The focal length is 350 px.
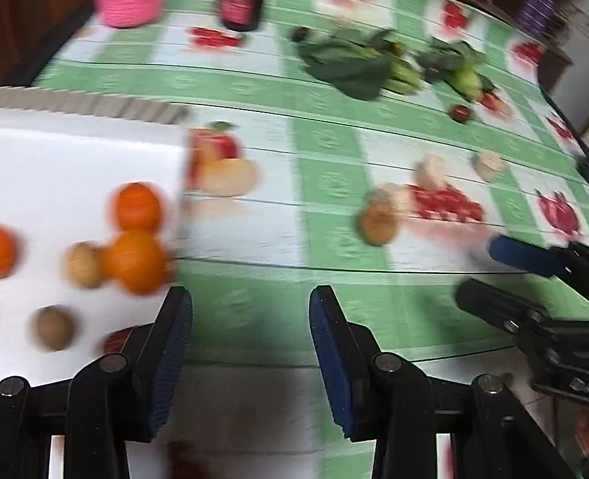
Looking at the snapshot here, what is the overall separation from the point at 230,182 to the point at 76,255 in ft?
0.375

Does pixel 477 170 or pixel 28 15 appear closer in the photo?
pixel 477 170

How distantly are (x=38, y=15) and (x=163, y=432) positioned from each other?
1414mm

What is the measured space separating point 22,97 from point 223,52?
212mm

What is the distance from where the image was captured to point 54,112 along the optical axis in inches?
7.43

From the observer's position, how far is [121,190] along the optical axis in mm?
173

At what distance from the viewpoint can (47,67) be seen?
24.8 centimetres

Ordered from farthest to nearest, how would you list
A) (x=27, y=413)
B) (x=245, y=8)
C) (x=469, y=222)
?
(x=245, y=8) → (x=469, y=222) → (x=27, y=413)

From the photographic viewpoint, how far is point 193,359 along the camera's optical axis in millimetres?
165

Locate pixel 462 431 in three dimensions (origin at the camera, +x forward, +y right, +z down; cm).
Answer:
(7.1, 4.3, 4.8)

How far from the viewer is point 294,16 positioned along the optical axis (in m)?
0.416

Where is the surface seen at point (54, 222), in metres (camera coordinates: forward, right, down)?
(0.172, -0.139, -0.007)

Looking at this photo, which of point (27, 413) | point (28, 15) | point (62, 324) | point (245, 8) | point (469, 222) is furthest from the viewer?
point (28, 15)

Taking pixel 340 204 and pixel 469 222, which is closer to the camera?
pixel 340 204

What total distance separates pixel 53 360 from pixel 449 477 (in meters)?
0.222

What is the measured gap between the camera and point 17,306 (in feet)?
0.463

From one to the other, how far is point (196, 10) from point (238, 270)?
1.210 ft

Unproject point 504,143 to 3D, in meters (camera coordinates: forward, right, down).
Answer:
(0.366, 0.260, -0.108)

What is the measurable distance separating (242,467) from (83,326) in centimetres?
10.4

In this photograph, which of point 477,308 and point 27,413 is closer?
point 27,413

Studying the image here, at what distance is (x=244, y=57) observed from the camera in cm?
32.6

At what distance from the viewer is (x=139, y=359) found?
0.255 feet

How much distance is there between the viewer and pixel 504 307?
0.152 metres
